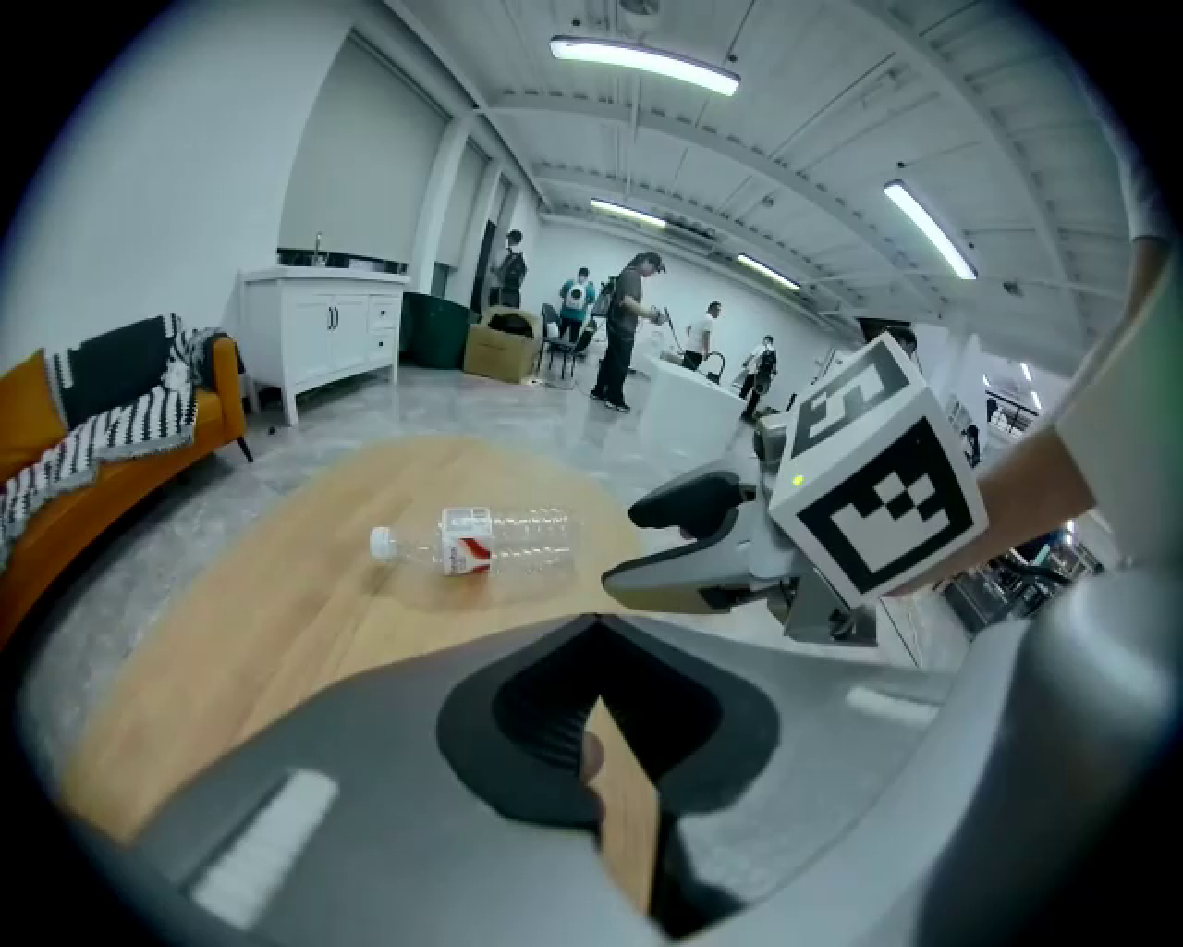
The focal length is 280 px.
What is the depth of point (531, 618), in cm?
26.1
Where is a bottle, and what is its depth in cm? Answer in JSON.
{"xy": [474, 537], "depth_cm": 25.5}
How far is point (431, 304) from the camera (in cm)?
188.4
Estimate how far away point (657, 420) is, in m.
2.13
